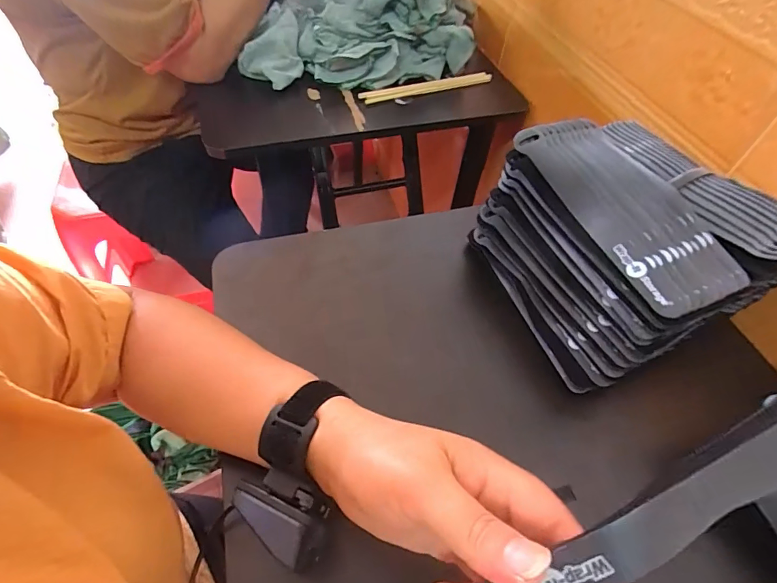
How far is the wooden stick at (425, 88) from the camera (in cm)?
65.2
